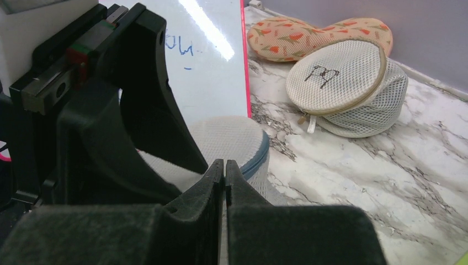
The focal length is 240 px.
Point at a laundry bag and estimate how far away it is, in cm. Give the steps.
Position in the image: (346, 83)
Edges: (301, 109), (401, 69)
Size in pixels = √((401 − 301)² + (109 − 69)²) = 108 px
True size ≈ 15.9 cm
Distance from the camera = focal length × true size / size in pixels = 240 × 15.9 / 108 = 35.3 cm
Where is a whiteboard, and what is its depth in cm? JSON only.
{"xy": [205, 38], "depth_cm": 41.6}
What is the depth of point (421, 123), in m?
0.403
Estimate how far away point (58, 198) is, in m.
0.110
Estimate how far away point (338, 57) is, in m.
0.402
